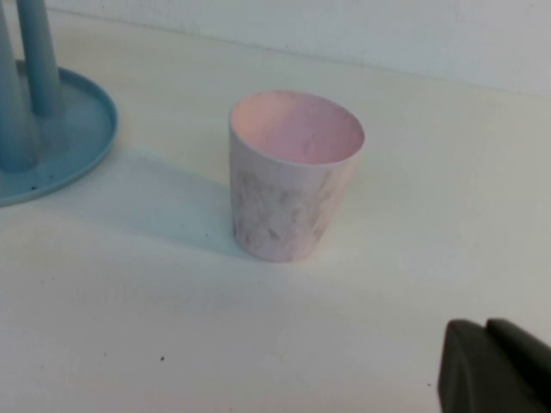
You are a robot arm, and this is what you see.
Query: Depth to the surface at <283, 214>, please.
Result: 11.4 inches
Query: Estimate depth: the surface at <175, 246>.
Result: 12.8 inches
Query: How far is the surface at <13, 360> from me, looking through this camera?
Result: 10.1 inches
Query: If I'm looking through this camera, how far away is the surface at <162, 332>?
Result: 11.0 inches
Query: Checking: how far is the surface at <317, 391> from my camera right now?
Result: 10.5 inches
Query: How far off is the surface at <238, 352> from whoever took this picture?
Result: 10.9 inches
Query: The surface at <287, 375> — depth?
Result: 10.7 inches
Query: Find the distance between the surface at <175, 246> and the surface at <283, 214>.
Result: 3.1 inches
